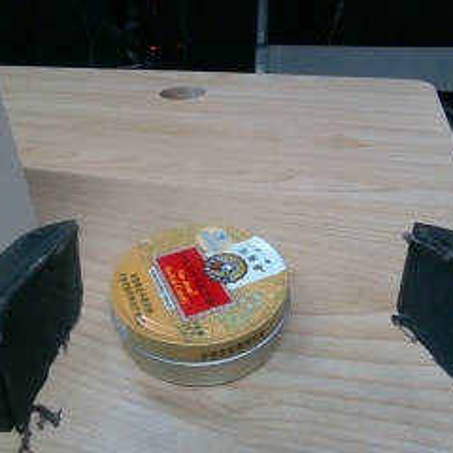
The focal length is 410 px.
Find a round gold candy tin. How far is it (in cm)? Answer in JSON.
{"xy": [201, 278], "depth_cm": 16.3}
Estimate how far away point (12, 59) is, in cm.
187.0
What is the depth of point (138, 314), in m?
0.149
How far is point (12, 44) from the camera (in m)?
1.831
